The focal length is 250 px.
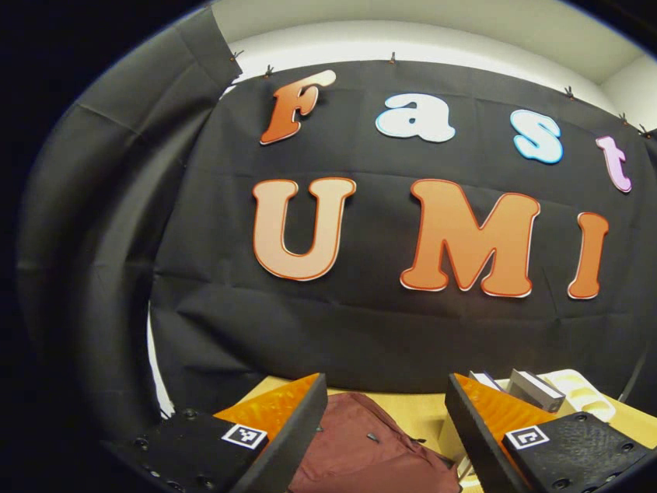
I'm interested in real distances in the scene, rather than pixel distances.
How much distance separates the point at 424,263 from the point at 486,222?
0.211 metres

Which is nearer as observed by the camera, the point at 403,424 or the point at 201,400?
the point at 403,424

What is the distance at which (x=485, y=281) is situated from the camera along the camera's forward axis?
543 millimetres

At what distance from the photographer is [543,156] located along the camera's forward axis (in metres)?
0.518

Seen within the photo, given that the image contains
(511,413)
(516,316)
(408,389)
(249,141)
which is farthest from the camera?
(249,141)

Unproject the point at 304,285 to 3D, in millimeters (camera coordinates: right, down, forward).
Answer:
(-67, 118, 658)

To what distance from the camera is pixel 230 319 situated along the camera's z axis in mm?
685

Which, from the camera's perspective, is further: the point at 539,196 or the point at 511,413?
the point at 539,196

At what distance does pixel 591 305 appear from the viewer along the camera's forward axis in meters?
0.447

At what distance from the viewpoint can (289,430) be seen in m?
0.073

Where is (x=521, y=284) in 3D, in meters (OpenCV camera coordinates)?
(0.516, 0.111, 0.516)

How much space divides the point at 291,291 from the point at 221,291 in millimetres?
227

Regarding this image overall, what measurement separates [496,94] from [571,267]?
0.706m

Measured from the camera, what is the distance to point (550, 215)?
49.9 centimetres

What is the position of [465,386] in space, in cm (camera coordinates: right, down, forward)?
(7.1, 8.7, 10.0)

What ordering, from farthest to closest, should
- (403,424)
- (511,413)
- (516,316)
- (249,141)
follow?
(249,141)
(516,316)
(403,424)
(511,413)

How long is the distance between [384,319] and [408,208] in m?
0.338

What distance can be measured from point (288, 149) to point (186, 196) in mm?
374

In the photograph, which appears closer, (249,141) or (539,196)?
(539,196)

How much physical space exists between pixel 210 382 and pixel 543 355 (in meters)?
1.110

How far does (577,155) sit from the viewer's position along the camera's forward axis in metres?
0.472

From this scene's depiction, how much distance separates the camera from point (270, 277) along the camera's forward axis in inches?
26.83

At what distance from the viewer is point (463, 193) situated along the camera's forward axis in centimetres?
56.6
